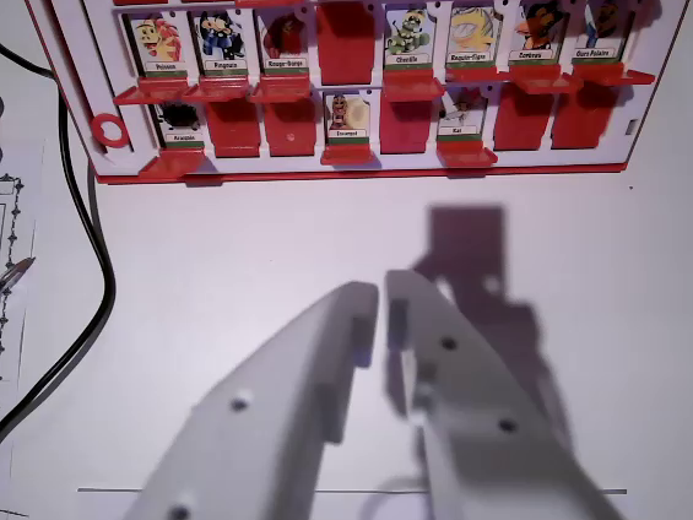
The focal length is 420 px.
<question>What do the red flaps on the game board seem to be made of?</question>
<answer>Plastic</answer>
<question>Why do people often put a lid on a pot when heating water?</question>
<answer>A lid traps heat, so the water boils faster.</answer>
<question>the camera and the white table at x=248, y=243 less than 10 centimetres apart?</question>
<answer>no</answer>
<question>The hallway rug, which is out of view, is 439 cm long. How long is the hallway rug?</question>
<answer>439 cm</answer>
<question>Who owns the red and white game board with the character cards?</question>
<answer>Can't tell from the photo</answer>
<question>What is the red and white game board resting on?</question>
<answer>The white surface</answer>
